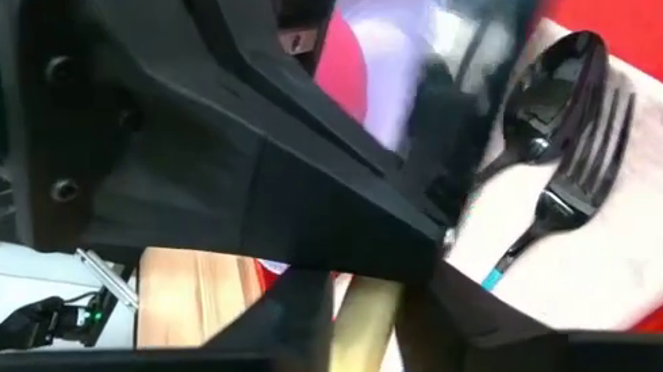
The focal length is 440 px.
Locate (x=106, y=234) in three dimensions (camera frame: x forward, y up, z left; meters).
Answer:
(0.092, -0.010, 0.048)

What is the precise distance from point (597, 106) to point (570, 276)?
2.86 inches

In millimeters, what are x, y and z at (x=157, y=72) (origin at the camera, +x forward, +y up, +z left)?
(74, 20, 30)

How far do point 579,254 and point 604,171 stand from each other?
0.037 meters

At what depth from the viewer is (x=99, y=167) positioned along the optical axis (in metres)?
0.087

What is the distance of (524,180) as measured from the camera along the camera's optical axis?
0.719 ft

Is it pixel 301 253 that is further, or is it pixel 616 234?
pixel 616 234

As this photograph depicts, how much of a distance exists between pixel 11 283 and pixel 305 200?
2.792m

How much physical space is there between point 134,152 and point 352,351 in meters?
0.058

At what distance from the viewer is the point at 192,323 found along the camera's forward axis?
517 mm

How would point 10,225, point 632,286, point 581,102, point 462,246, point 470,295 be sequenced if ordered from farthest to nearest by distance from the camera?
point 10,225
point 462,246
point 581,102
point 632,286
point 470,295

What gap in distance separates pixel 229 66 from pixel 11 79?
39mm

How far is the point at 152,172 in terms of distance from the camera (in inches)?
3.42

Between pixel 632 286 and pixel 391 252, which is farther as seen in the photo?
pixel 632 286

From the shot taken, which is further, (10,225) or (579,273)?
(10,225)

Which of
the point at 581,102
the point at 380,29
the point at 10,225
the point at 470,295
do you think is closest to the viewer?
the point at 470,295

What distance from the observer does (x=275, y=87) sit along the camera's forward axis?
8.6 centimetres

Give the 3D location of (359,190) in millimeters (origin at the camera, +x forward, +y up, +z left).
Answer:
(77, -1, -5)

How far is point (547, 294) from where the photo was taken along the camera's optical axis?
0.193 meters

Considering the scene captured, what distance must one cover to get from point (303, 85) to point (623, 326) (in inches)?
6.18

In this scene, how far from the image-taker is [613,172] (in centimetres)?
18.3

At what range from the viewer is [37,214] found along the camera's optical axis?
0.082 meters

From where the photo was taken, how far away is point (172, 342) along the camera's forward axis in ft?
1.804
